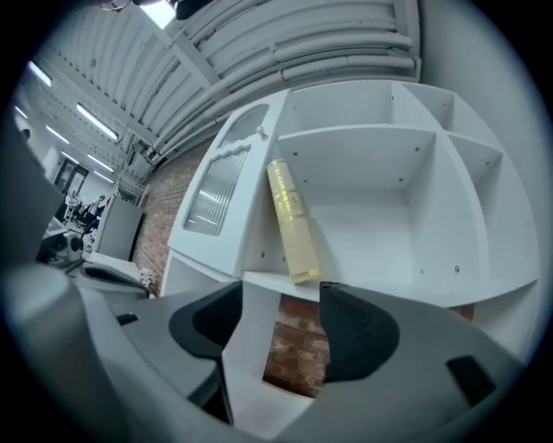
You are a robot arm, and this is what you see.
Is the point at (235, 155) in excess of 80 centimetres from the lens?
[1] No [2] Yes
1
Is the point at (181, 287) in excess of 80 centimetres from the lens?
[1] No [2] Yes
1
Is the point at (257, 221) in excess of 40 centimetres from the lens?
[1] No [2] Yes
1
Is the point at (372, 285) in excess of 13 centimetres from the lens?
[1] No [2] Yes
2
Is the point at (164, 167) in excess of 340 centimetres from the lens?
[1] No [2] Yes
1
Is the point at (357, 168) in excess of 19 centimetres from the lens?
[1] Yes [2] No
1
